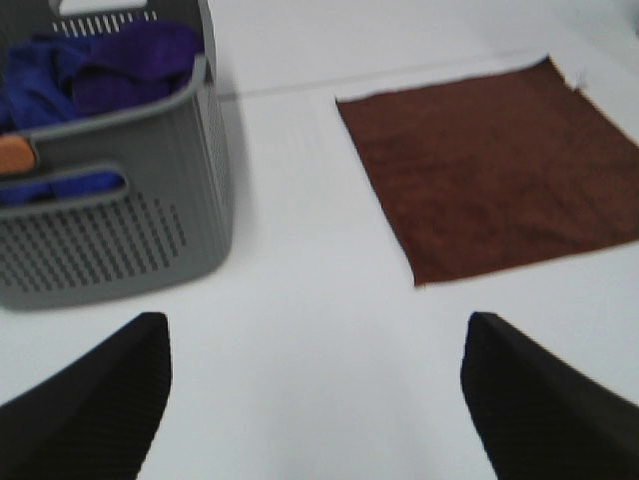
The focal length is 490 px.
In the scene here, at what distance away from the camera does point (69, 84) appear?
1.811 feet

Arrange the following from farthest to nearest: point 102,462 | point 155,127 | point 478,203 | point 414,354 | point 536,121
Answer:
1. point 536,121
2. point 478,203
3. point 414,354
4. point 155,127
5. point 102,462

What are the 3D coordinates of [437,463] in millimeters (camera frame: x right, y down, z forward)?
(87, 178, 361)

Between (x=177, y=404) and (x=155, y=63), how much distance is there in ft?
1.225

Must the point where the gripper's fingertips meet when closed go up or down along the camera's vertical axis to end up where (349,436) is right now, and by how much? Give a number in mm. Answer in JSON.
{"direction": "down", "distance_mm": 134}

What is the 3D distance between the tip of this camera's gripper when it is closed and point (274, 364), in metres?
0.318

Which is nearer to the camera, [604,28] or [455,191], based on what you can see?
[455,191]

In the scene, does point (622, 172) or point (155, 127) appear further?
point (622, 172)

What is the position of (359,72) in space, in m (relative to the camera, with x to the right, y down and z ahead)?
(0.065, -0.224, 0.760)

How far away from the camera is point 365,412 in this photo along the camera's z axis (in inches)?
15.34

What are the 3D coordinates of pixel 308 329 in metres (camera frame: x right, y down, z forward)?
(-0.009, 0.100, 0.445)

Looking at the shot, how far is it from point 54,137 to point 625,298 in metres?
0.489

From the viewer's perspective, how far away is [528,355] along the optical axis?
9.6cm

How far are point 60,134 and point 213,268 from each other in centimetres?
20.3

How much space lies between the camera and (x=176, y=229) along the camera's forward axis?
0.435 meters

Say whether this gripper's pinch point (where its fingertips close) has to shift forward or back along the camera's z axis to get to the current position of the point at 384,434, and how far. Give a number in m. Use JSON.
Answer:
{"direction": "forward", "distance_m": 0.256}

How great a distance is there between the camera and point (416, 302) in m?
0.459

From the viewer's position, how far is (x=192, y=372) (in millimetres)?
421

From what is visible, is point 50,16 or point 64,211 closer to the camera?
point 64,211

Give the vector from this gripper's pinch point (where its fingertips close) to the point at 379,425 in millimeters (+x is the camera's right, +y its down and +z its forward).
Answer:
(48, 128, 261)

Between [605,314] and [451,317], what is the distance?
0.442 feet

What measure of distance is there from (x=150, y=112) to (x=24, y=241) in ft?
0.521

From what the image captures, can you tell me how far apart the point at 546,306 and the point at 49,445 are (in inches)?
17.96

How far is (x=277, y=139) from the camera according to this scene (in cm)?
64.9

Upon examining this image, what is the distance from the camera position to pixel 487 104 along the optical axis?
2.231 ft

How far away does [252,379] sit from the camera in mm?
414

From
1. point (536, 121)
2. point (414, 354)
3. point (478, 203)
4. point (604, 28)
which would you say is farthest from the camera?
point (604, 28)
